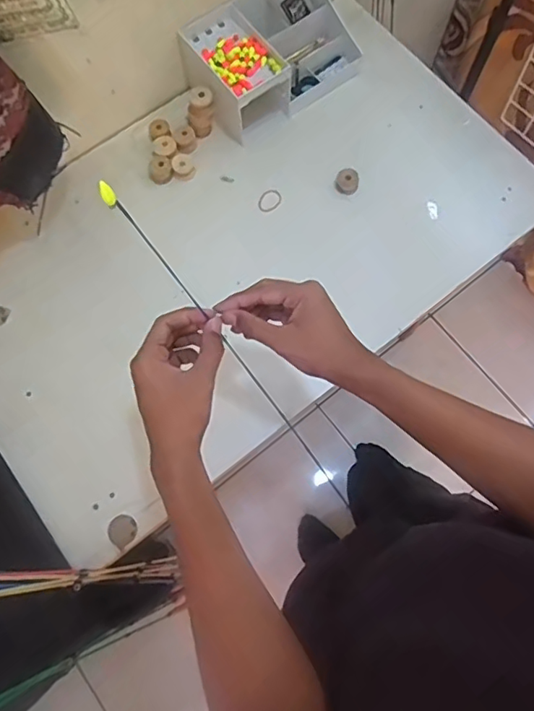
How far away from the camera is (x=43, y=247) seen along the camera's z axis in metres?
0.75

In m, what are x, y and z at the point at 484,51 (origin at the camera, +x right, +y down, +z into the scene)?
(0.408, -0.570, 0.966)

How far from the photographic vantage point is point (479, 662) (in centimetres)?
30.8

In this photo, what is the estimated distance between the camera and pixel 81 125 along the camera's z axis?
717mm

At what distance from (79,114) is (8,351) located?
328mm

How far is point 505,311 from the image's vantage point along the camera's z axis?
140.5cm

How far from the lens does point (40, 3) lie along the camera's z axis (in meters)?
0.51

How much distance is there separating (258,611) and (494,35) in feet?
3.32

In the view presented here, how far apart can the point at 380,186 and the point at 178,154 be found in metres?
0.29

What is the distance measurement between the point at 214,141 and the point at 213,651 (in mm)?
654

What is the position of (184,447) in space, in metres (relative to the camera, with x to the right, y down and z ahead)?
(-0.066, 0.074, 0.439)

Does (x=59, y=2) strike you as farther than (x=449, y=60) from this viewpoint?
No

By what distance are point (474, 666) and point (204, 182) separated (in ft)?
2.16

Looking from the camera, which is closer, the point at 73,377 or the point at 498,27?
the point at 73,377

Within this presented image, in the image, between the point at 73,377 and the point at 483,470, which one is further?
the point at 73,377

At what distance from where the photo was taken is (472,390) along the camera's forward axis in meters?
1.36

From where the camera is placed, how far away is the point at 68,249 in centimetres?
75.7

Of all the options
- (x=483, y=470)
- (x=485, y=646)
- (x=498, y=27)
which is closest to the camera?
(x=485, y=646)

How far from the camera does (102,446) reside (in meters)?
0.69

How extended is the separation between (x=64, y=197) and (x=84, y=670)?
103.5cm

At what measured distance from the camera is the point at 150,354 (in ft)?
1.48

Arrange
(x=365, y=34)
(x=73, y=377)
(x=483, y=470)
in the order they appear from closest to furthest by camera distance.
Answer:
(x=483, y=470)
(x=73, y=377)
(x=365, y=34)

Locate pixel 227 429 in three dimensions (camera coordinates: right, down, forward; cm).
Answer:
(-4.7, 9.0, 66.3)
